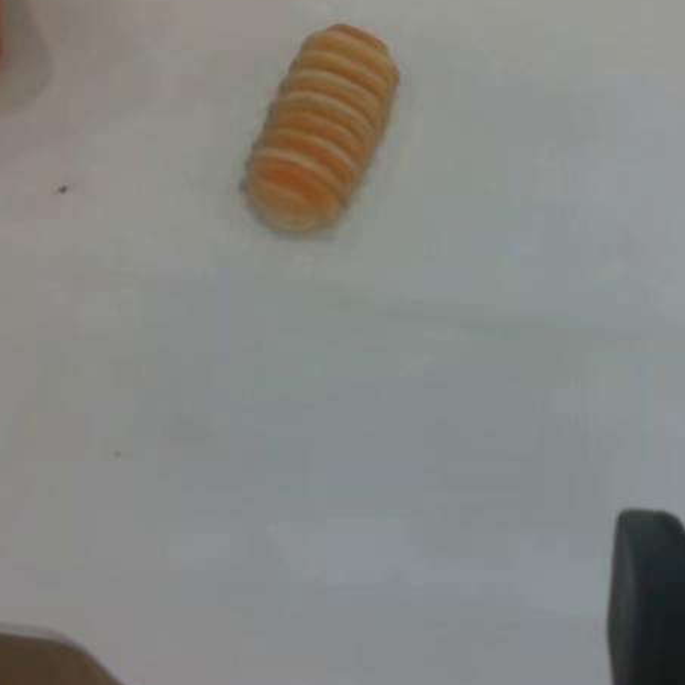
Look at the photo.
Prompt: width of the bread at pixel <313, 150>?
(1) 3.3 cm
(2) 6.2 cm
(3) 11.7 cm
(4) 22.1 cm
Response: 2

